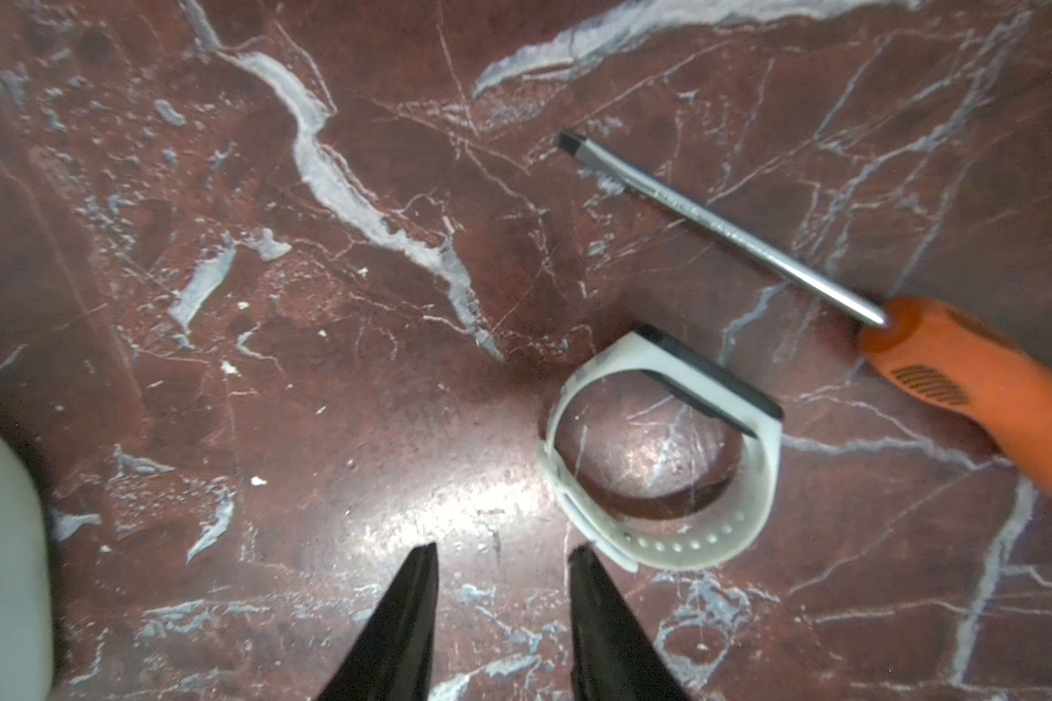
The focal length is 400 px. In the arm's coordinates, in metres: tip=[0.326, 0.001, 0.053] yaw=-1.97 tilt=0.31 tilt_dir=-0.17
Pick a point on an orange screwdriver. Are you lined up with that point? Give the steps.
Orange screwdriver: at (958, 382)
Going straight down, the gripper lands at: (510, 476)
Error right in the picture ≈ 0.113 m
Error up in the picture ≈ 0.039 m
Picture right, in the arm's axes = (cos(yaw), sin(yaw)) = (cos(-1.97), sin(-1.97)) = (-0.389, -0.921)
Picture up, in the arm's axes = (-sin(yaw), cos(yaw)) = (0.921, -0.389)
Move = error right · picture right + error up · picture up = 0.113 · (-0.389, -0.921) + 0.039 · (0.921, -0.389) = (-0.008, -0.119) m
New position = tip + move = (0.326, 0.001) + (-0.008, -0.119) = (0.318, -0.118) m
Length of the move = √((-0.008)² + (-0.119)²) = 0.119 m
Lined up (within 0.02 m)? 0.119 ≥ 0.02, so no
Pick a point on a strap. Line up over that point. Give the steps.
Strap: at (680, 548)
Going straight down, the gripper lands at: (510, 476)
Error right in the picture ≈ 0.058 m
Error up in the picture ≈ -0.022 m
Picture right, in the arm's axes = (cos(yaw), sin(yaw)) = (cos(-1.97), sin(-1.97)) = (-0.389, -0.921)
Picture up, in the arm's axes = (-sin(yaw), cos(yaw)) = (0.921, -0.389)
Move = error right · picture right + error up · picture up = 0.058 · (-0.389, -0.921) + (-0.022) · (0.921, -0.389) = (-0.043, -0.045) m
New position = tip + move = (0.326, 0.001) + (-0.043, -0.045) = (0.283, -0.044) m
Length of the move = √((-0.043)² + (-0.045)²) = 0.062 m
Already lined up (within 0.02 m)? 0.062 ≥ 0.02, so no
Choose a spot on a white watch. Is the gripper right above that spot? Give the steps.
White watch: at (763, 462)
Going straight down, the gripper lands at: (510, 476)
Error right in the picture ≈ 0.079 m
Error up in the picture ≈ 0.010 m
Picture right, in the arm's axes = (cos(yaw), sin(yaw)) = (cos(-1.97), sin(-1.97)) = (-0.389, -0.921)
Picture up, in the arm's axes = (-sin(yaw), cos(yaw)) = (0.921, -0.389)
Move = error right · picture right + error up · picture up = 0.079 · (-0.389, -0.921) + 0.010 · (0.921, -0.389) = (-0.022, -0.077) m
New position = tip + move = (0.326, 0.001) + (-0.022, -0.077) = (0.304, -0.076) m
Length of the move = √((-0.022)² + (-0.077)²) = 0.080 m
Lined up (within 0.02 m)? 0.080 ≥ 0.02, so no
